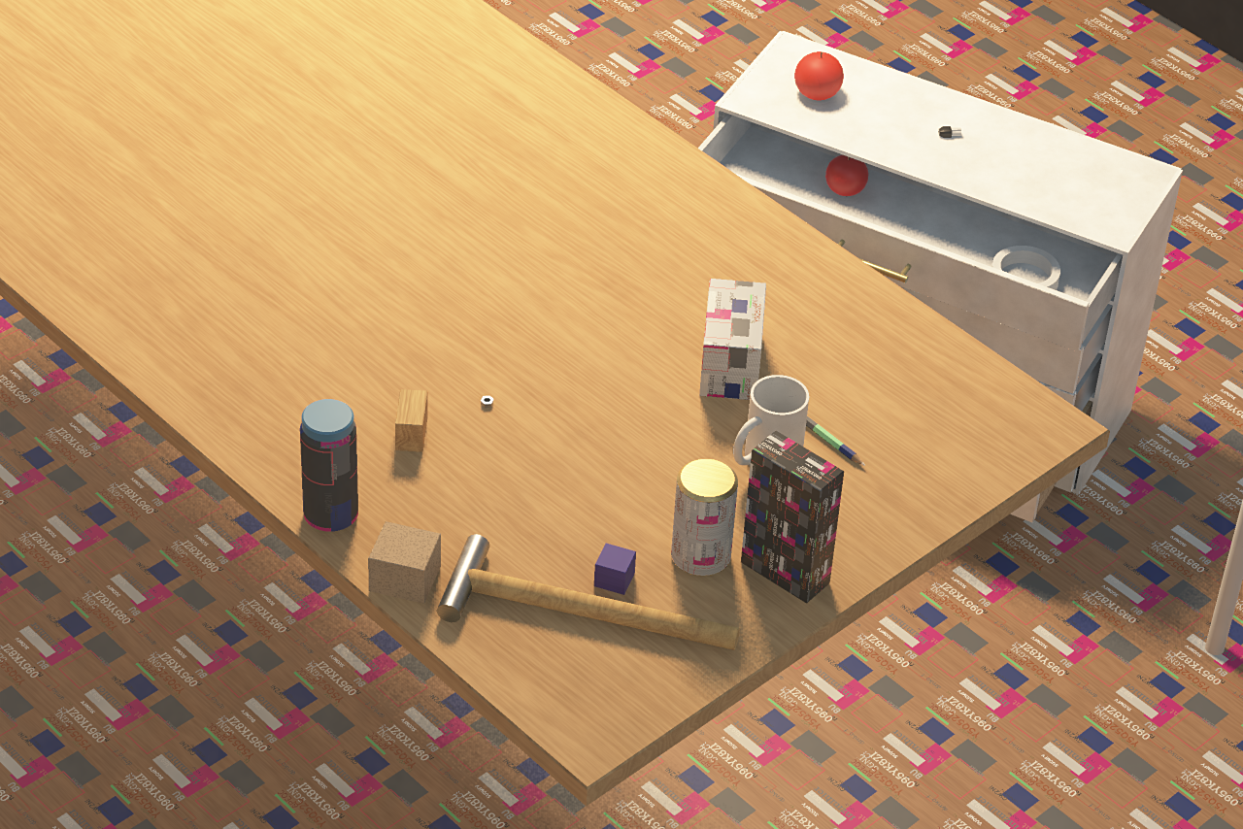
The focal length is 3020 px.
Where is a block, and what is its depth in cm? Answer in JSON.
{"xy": [411, 420], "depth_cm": 340.2}
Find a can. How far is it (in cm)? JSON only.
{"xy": [704, 516], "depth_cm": 323.5}
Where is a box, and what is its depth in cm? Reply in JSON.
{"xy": [791, 515], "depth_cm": 321.5}
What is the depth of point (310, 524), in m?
3.325
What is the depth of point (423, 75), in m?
3.945
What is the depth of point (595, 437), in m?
3.457
